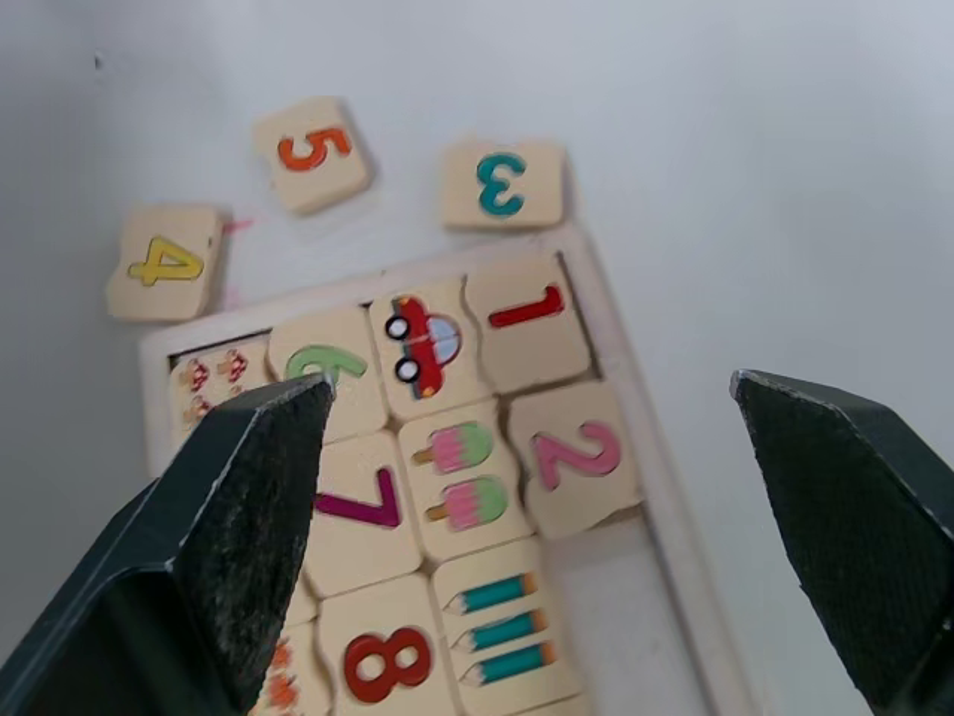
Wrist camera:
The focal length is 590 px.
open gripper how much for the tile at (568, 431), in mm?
26
